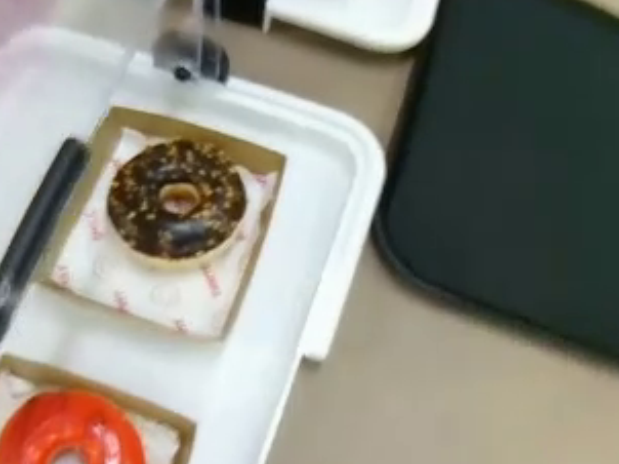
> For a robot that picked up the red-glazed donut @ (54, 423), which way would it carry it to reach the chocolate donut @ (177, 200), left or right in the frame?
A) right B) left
A) right
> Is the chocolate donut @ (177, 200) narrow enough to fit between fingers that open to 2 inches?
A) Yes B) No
B) No
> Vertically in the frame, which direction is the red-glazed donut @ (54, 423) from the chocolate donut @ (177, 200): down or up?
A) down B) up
A) down
